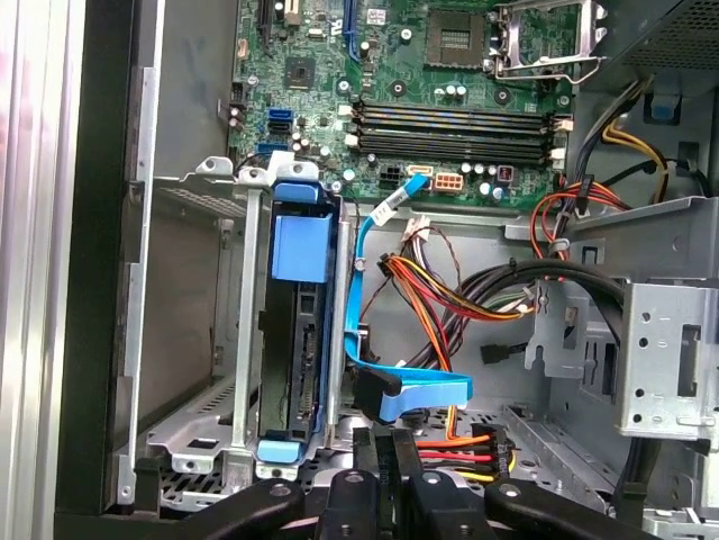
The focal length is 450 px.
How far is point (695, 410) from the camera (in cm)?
17.6
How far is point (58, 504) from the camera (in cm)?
17.0
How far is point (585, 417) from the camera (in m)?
0.276
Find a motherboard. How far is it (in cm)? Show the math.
Pixel: (383, 92)
Opposite edges: (232, 96), (571, 108)
Size in pixels = √((571 − 232)² + (108 − 96)²) = 339 px
Real size ≈ 24.6 cm
Distance from the camera = focal length × real size / size in pixels = 450 × 24.6 / 339 = 32.7 cm
